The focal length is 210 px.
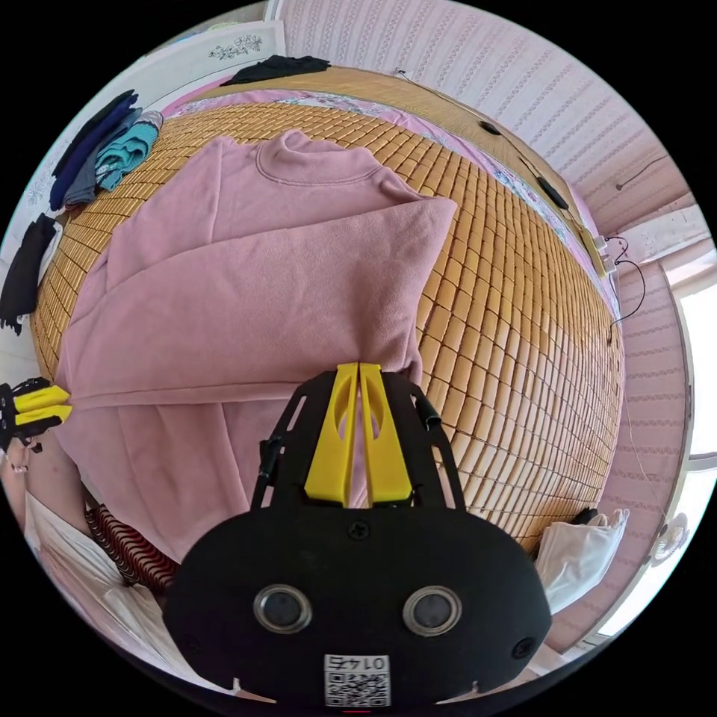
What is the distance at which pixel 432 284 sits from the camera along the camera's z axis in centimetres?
26.1

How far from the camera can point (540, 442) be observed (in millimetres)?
272

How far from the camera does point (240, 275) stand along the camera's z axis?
8.09 inches

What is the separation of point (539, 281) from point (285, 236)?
1.568 ft

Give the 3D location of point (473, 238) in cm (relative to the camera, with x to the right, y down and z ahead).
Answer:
(20.0, -22.1, 29.3)

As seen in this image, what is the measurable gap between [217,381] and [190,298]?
107 mm

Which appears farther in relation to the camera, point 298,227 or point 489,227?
point 489,227

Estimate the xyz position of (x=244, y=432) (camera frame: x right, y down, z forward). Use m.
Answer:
(-0.122, 0.070, 0.197)

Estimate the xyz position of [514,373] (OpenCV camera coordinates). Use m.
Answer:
(0.242, 0.012, 0.273)

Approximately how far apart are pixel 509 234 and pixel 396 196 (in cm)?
26.8

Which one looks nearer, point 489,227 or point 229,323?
point 229,323

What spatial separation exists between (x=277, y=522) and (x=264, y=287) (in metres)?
0.223

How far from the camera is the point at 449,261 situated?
0.274 m

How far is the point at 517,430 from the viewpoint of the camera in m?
0.263

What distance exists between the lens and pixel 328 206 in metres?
0.246

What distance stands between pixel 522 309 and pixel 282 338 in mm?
386

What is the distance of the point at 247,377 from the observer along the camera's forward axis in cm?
19.6

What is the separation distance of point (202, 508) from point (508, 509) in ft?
1.479

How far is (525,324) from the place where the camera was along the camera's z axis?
0.957 feet

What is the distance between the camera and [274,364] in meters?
0.201
